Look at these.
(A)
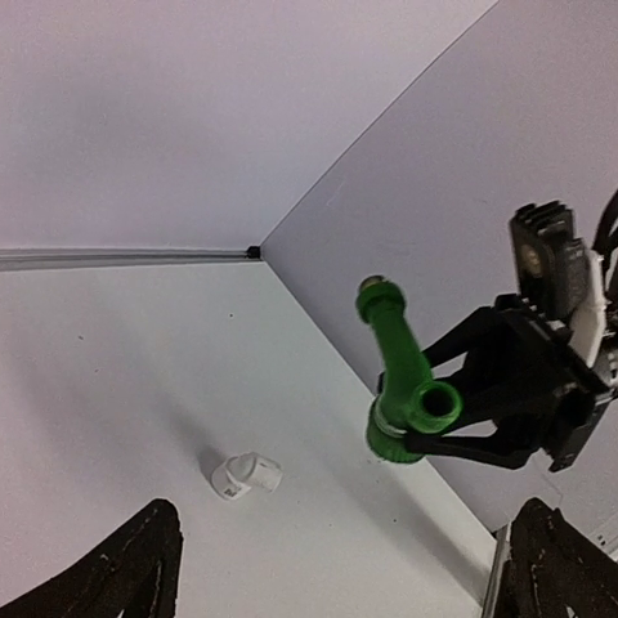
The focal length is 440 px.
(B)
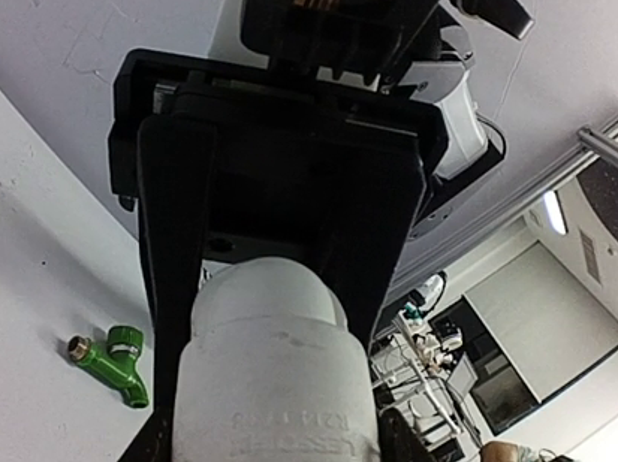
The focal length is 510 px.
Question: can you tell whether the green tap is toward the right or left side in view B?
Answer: Left

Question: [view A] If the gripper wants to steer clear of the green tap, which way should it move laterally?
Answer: Left

